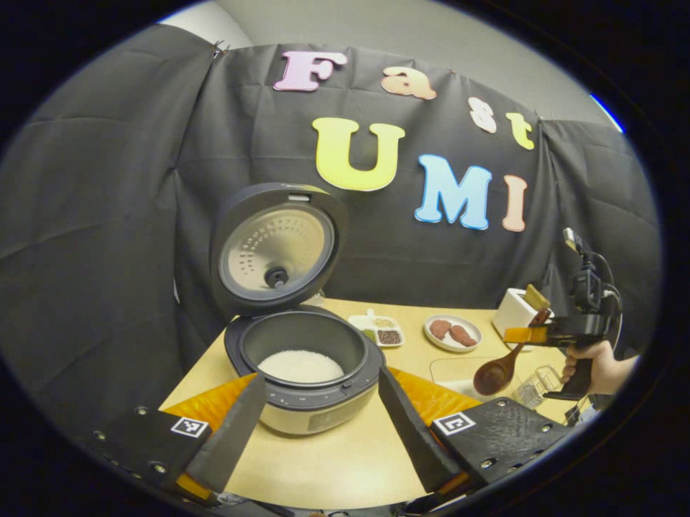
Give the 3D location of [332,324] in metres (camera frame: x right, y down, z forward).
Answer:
(-0.024, 0.151, 0.447)

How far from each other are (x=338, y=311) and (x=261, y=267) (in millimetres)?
473

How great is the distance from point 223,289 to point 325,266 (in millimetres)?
204

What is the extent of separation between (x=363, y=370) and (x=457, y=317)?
0.636 meters

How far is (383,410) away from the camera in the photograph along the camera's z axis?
37.9cm

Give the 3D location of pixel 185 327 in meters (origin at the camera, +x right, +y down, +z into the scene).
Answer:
(-0.746, 0.369, 0.848)

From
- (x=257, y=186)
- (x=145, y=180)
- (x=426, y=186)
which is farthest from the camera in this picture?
(x=426, y=186)

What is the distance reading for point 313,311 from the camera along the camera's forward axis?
455mm

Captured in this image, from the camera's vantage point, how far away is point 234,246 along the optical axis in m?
0.322

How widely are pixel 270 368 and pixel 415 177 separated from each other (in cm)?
90.0

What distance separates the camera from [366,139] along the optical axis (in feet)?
2.602

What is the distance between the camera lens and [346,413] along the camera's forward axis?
279 millimetres

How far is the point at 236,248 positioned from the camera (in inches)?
12.94

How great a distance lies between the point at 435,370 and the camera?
524 millimetres

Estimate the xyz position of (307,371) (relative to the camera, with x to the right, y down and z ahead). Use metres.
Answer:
(-0.068, 0.251, 0.393)

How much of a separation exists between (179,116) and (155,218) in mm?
503

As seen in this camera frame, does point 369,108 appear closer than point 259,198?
No

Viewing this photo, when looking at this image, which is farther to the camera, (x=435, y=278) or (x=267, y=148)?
(x=435, y=278)

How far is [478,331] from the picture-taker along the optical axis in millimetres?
701

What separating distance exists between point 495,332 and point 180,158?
1.527 metres

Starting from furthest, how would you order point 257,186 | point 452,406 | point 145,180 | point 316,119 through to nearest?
1. point 316,119
2. point 145,180
3. point 257,186
4. point 452,406

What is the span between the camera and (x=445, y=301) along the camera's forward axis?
1058 millimetres

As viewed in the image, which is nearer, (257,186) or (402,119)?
(257,186)
